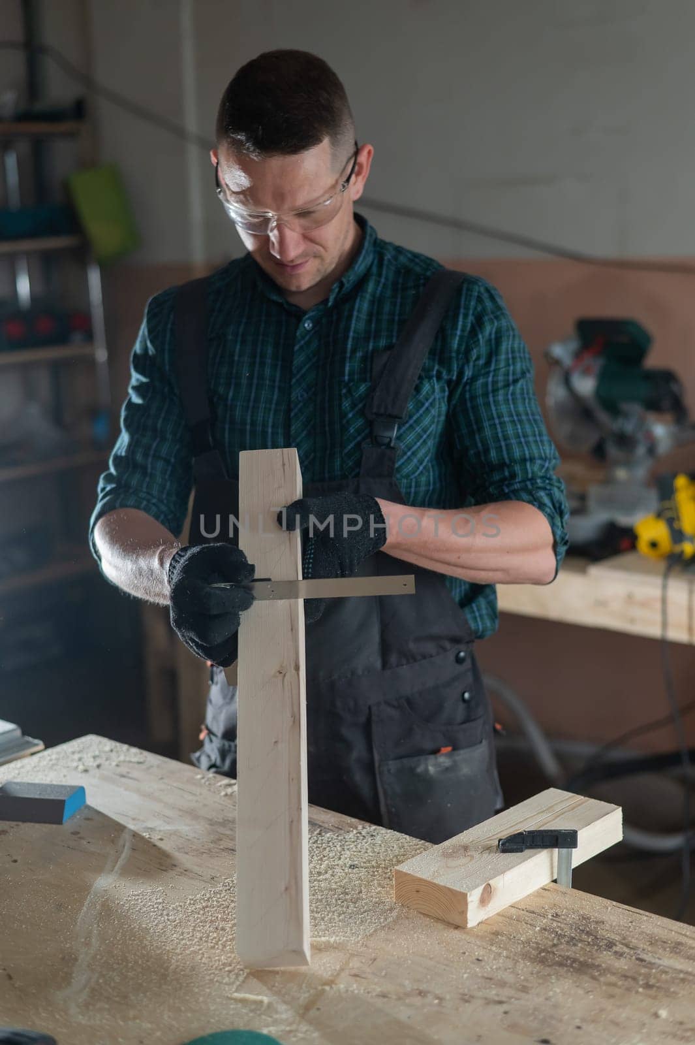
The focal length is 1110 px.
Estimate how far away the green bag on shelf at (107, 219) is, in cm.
394.1
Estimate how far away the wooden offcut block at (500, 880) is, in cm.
115.1
